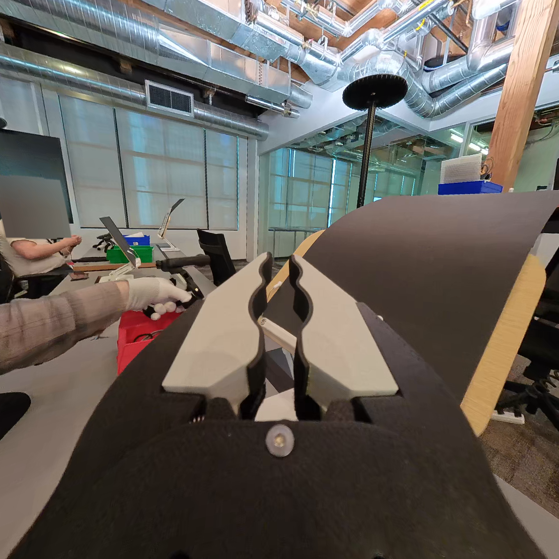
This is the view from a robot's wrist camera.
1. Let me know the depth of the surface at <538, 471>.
1076 mm
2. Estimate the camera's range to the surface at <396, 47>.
2448 mm
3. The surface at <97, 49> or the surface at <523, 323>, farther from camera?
The surface at <97, 49>
